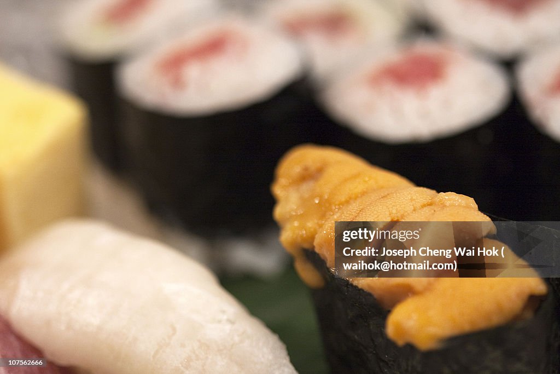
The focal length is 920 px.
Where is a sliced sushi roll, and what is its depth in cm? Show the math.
Pixel: (214, 122)
Edge pixels: (184, 227), (243, 18)
Span in the image = sqrt((243 - 184)**2 + (227 - 18)**2) = 217 px
True span ~ 3.3 cm
Depth = focal length * true span / span in the image = 920 * 3.3 / 217 = 14.0 cm
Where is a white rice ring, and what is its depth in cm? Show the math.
Pixel: (422, 103)
Edge pixels: (325, 105), (508, 87)
Span in the image = sqrt((508 - 325)**2 + (105 - 87)**2) = 184 px
True span ~ 2.6 cm
Depth = focal length * true span / span in the image = 920 * 2.6 / 184 = 13.0 cm
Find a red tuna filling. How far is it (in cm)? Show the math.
Pixel: (197, 55)
Edge pixels: (159, 72), (238, 38)
Span in the image = sqrt((238 - 159)**2 + (72 - 38)**2) = 86 px
True span ~ 1.3 cm
Depth = focal length * true span / span in the image = 920 * 1.3 / 86 = 13.9 cm
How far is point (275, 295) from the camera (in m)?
0.133
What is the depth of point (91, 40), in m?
0.158
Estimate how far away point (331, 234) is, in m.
0.089
